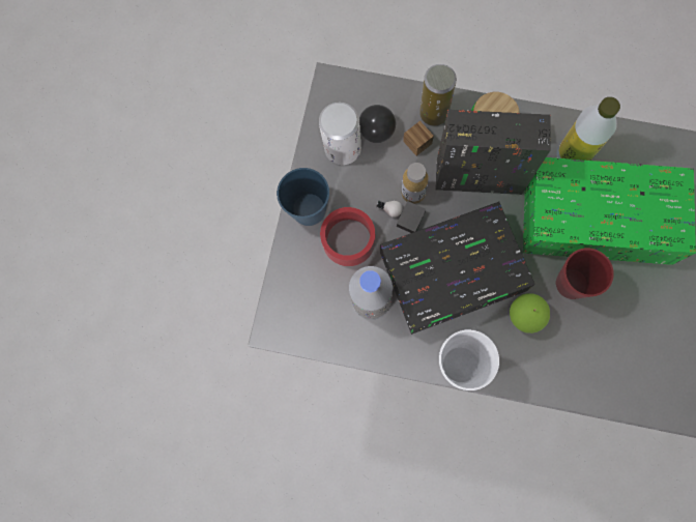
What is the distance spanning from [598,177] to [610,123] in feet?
0.318

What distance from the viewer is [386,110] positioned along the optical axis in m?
1.145

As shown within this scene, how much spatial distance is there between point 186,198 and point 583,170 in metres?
1.415

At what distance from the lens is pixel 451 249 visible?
1077 millimetres

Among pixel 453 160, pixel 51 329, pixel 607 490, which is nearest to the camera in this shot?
pixel 453 160

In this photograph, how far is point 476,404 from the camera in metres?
1.970

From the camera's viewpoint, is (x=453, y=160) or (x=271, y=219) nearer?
(x=453, y=160)

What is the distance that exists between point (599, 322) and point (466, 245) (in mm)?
267

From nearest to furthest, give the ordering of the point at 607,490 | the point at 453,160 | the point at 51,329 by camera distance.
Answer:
the point at 453,160, the point at 607,490, the point at 51,329

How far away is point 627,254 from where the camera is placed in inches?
42.50

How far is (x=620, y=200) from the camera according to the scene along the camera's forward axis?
1.059 metres

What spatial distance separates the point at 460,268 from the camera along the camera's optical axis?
1069 mm

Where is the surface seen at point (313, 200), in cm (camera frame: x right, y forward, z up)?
(-6.1, 117.3, 10.7)

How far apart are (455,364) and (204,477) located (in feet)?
3.779

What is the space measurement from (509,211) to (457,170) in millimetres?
150

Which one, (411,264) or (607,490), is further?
(607,490)

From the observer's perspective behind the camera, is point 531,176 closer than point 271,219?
Yes

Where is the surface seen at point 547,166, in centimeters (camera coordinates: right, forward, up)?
(32.9, 107.7, 15.6)

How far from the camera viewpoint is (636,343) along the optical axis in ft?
3.589

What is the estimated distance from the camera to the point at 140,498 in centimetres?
196.0

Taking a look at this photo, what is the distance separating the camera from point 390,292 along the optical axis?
1.007m

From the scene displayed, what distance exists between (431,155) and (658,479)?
1.329 m

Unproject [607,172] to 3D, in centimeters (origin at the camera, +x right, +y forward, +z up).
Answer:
(42.7, 107.0, 14.6)
